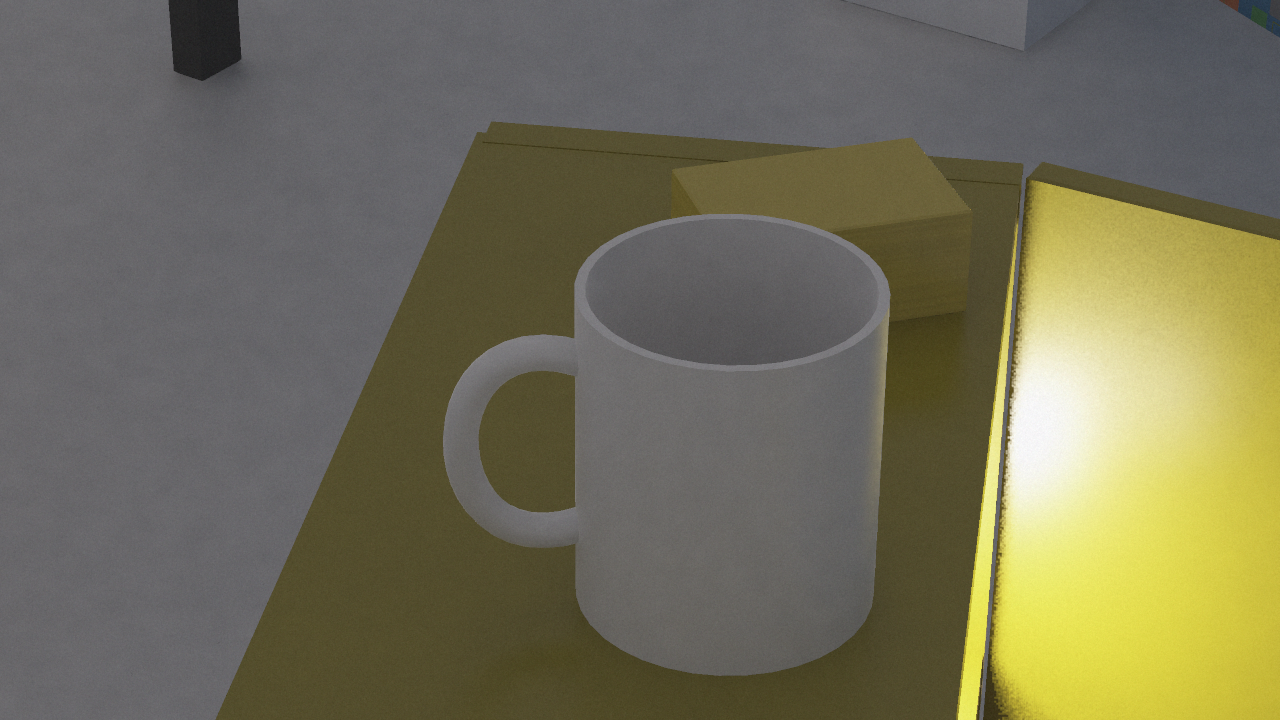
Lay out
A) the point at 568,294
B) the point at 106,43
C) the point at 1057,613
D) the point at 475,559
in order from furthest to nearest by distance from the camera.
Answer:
the point at 106,43
the point at 1057,613
the point at 568,294
the point at 475,559

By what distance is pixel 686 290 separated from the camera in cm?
90.2

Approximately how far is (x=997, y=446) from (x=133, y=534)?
85.48 inches

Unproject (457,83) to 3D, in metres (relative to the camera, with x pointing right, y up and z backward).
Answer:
(-0.239, 0.362, -4.140)

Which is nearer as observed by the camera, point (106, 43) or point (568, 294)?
point (568, 294)

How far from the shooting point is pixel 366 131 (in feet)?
13.19

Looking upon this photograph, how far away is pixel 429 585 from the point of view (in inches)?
35.74

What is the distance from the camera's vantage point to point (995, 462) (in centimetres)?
118.0

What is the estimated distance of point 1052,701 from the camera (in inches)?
48.44

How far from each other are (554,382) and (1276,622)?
31.9cm

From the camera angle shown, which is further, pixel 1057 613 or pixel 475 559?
pixel 1057 613

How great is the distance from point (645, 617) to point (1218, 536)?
14.03 inches

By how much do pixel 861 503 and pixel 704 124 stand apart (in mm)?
3196

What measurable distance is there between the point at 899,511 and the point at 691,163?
0.754ft

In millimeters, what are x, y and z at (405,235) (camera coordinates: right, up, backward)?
(-281, 149, -3787)

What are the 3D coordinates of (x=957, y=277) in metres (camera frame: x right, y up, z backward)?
(0.104, 0.027, -1.035)

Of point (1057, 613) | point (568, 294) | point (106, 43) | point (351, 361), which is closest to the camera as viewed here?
point (568, 294)

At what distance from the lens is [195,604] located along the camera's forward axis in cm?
313.8

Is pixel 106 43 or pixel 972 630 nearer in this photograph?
pixel 972 630

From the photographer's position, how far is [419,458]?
965 mm

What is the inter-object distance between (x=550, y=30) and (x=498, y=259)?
3.24 metres

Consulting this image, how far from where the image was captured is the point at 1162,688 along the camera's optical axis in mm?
1202

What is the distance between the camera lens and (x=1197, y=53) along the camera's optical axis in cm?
423.3
